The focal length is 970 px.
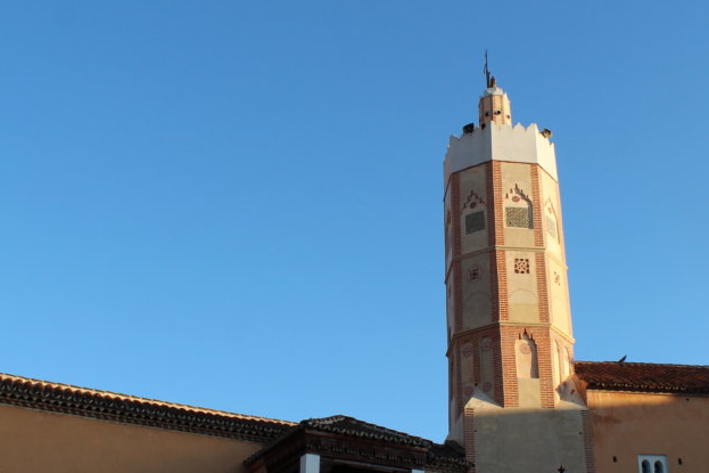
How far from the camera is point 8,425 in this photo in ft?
55.9

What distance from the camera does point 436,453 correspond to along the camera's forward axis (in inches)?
812

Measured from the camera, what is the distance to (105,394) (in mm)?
19248

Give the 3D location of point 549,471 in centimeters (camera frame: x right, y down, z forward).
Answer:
(430, 518, 2097)

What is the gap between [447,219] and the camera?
82.6 ft

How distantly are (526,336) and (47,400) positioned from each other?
10.7 meters

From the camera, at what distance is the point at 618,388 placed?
21993mm

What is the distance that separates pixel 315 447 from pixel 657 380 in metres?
10.3

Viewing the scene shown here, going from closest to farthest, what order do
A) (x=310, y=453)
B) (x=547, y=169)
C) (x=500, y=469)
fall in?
1. (x=310, y=453)
2. (x=500, y=469)
3. (x=547, y=169)

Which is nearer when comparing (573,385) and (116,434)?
(116,434)

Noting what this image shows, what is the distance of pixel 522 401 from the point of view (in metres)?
21.7

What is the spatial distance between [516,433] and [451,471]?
5.92ft

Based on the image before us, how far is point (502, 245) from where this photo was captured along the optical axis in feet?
76.2

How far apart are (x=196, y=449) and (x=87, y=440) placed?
2.04 metres

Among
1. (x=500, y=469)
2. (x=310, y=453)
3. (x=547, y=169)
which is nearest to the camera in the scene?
(x=310, y=453)

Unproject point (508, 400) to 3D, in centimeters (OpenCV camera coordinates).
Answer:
(348, 371, 2163)

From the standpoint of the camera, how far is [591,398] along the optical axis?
21.9 meters

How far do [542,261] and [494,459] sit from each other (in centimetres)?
501

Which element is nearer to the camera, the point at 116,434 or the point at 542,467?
the point at 116,434

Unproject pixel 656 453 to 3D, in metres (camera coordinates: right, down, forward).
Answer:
(6.88, 4.93, 21.54)

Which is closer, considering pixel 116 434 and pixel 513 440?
pixel 116 434

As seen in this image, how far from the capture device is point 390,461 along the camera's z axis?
16963 mm

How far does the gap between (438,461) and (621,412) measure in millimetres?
4681
